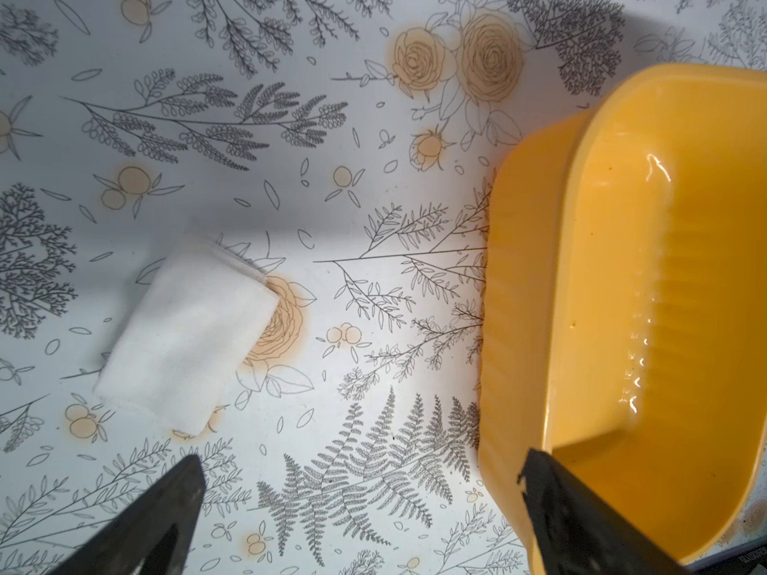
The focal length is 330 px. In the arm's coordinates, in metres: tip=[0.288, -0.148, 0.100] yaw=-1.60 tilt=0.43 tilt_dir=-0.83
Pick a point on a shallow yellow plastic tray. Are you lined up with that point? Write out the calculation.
Shallow yellow plastic tray: at (656, 203)
Going straight down, the gripper lands at: (311, 354)
Error right in the picture ≈ 0.228 m
Error up in the picture ≈ 0.076 m
Picture right, in the arm's axes = (cos(yaw), sin(yaw)) = (cos(-1.60), sin(-1.60)) = (-0.029, -1.000)
Picture up, in the arm's axes = (-sin(yaw), cos(yaw)) = (1.000, -0.029)
Move = error right × picture right + error up × picture up = 0.228 × (-0.029, -1.000) + 0.076 × (1.000, -0.029) = (0.069, -0.230) m
Target = tip + move = (0.288, -0.148) + (0.069, -0.230) = (0.357, -0.378) m
Distance to move = √(0.069² + (-0.230)²) = 0.240 m
Lined up (within 0.02 m)? 0.240 ≥ 0.02, so no
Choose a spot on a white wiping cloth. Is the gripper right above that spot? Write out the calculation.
White wiping cloth: at (199, 320)
Going straight down, the gripper lands at: (311, 354)
Error right in the picture ≈ -0.052 m
Error up in the picture ≈ 0.024 m
Picture right, in the arm's axes = (cos(yaw), sin(yaw)) = (cos(-1.60), sin(-1.60)) = (-0.029, -1.000)
Picture up, in the arm's axes = (-sin(yaw), cos(yaw)) = (1.000, -0.029)
Move = error right × picture right + error up × picture up = -0.052 × (-0.029, -1.000) + 0.024 × (1.000, -0.029) = (0.026, 0.051) m
Target = tip + move = (0.288, -0.148) + (0.026, 0.051) = (0.314, -0.097) m
Distance to move = √(0.026² + 0.051²) = 0.057 m
Lined up (within 0.02 m)? 0.057 ≥ 0.02, so no
